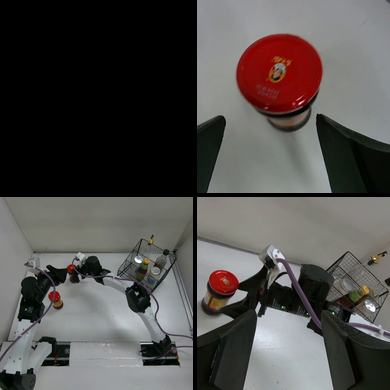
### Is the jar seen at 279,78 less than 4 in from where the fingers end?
yes

